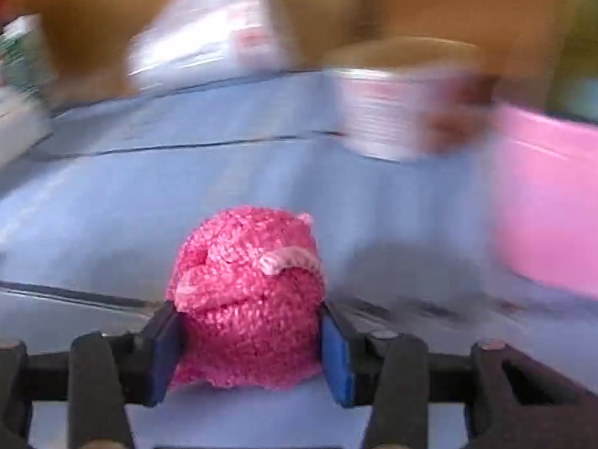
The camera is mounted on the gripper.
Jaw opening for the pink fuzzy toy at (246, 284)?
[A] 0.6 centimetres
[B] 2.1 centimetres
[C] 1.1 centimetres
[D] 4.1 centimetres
[D] 4.1 centimetres
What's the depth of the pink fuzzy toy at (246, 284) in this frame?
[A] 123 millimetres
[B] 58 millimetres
[A] 123 millimetres
